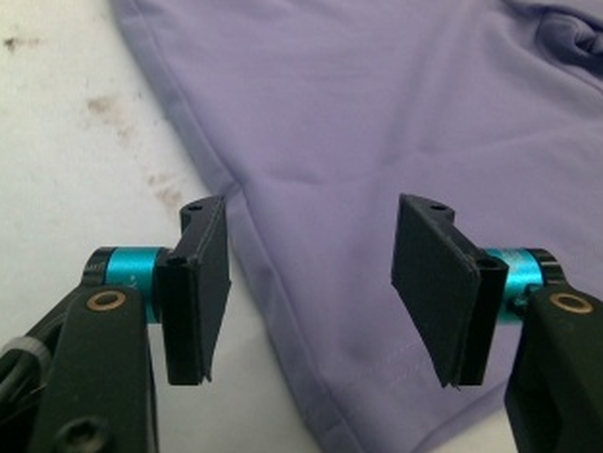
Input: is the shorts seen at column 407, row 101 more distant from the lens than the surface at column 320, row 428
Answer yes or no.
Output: yes
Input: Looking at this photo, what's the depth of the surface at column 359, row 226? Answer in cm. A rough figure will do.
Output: 15 cm
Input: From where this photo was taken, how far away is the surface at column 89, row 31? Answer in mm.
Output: 175 mm
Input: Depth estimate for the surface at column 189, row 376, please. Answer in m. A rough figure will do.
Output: 0.08 m
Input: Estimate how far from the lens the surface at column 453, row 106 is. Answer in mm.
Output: 202 mm
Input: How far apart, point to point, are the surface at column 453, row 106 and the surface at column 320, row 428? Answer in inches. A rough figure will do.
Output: 6 in
